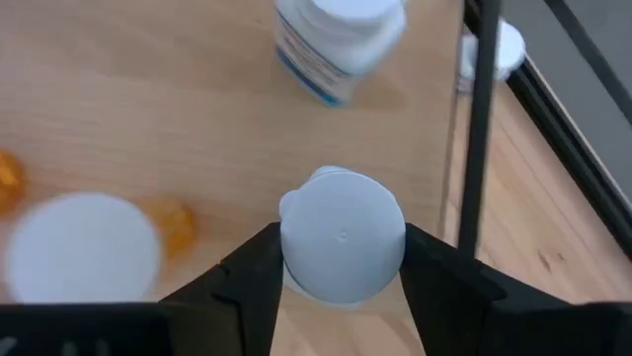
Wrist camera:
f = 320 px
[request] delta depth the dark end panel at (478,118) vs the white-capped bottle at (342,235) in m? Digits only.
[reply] 0.061
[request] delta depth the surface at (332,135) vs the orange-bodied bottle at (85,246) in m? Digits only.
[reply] 0.079
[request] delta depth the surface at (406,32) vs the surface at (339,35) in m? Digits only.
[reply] 0.079
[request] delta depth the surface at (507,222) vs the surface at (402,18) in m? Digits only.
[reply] 0.224
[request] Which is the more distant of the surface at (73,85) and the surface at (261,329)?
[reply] surface at (73,85)
